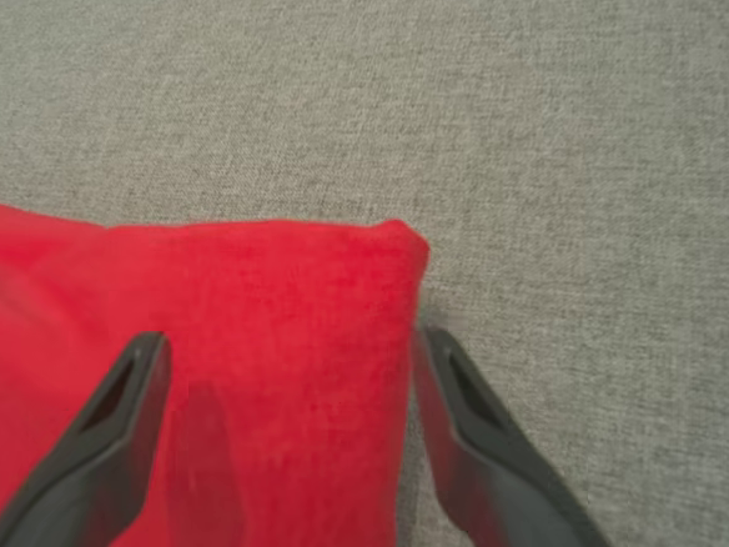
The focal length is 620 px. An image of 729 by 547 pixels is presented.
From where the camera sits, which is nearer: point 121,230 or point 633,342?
point 633,342

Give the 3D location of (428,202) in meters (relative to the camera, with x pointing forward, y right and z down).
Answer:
(0.169, 0.017, -0.019)

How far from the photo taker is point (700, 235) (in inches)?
5.92

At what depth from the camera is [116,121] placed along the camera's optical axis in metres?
0.218

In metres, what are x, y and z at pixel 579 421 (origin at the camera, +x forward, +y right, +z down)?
(0.135, 0.044, 0.031)

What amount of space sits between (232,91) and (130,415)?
152 millimetres

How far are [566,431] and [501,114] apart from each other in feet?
0.295

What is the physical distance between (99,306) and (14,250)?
0.051 metres

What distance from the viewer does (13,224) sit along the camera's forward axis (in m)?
0.191

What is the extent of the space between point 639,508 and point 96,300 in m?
0.136

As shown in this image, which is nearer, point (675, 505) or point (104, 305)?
point (675, 505)

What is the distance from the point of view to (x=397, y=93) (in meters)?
0.193

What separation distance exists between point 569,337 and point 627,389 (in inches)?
0.61

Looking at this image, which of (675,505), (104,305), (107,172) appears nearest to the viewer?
(675,505)

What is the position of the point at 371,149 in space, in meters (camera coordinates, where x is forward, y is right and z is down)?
(0.183, 0.002, -0.036)

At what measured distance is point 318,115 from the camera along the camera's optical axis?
19.5cm

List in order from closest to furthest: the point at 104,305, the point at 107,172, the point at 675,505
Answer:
the point at 675,505 < the point at 104,305 < the point at 107,172

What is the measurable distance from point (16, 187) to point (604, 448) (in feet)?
0.673

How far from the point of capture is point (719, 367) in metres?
0.135

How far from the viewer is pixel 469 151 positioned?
0.175 meters

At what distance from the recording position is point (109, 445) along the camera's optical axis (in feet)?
0.254

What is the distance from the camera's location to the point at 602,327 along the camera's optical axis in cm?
14.4

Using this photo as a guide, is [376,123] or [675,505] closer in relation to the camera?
[675,505]
